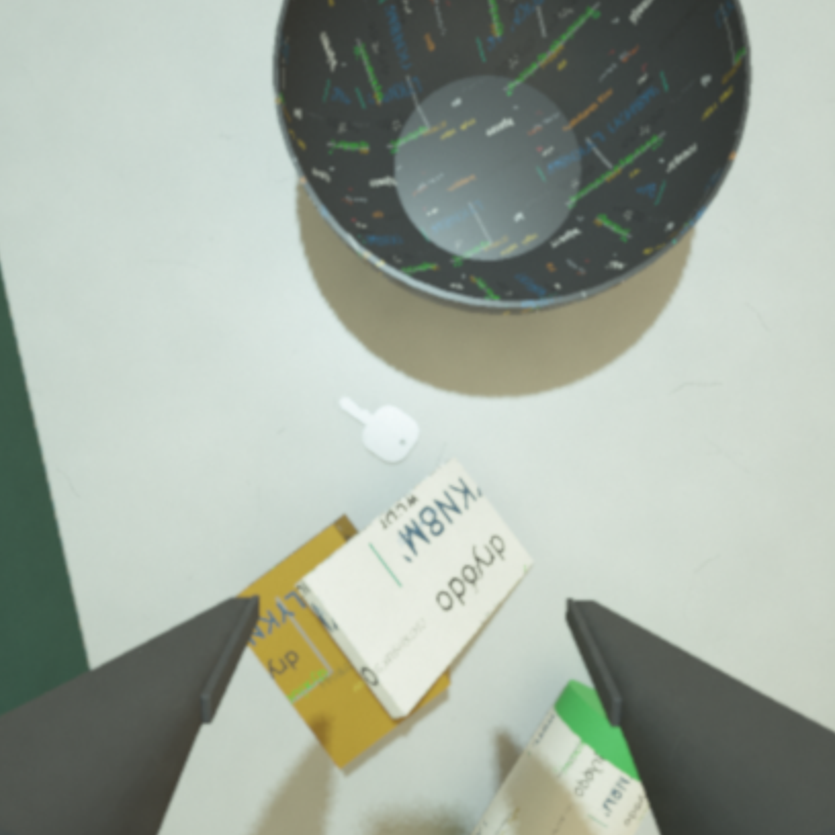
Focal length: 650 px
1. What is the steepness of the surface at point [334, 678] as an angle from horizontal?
approx. 0°
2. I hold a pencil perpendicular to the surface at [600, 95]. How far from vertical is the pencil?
approx. 50°
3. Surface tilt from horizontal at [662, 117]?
approx. 61°
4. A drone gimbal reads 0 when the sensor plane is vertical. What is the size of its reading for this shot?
approx. 87°
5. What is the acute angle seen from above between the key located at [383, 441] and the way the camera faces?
approx. 55°
